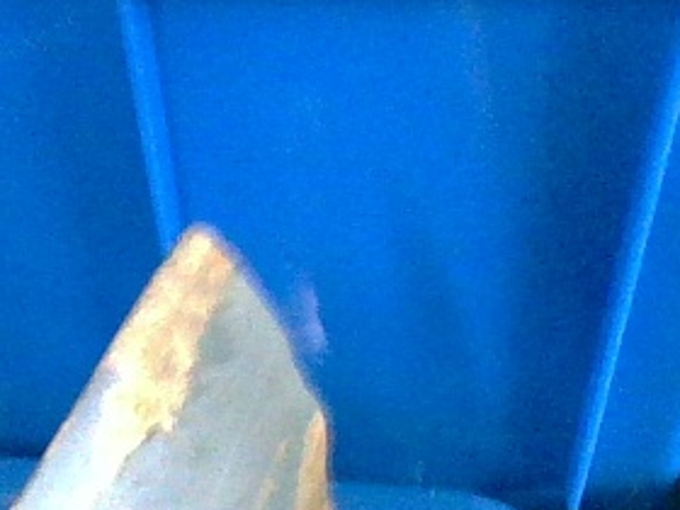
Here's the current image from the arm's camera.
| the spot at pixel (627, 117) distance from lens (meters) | 0.18 |
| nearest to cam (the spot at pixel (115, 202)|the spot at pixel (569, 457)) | spot at pixel (115, 202) |
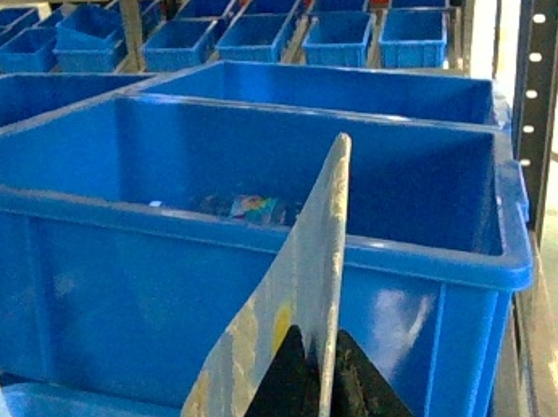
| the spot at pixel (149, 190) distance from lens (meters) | 0.82 |
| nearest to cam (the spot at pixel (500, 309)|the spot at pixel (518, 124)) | spot at pixel (500, 309) |
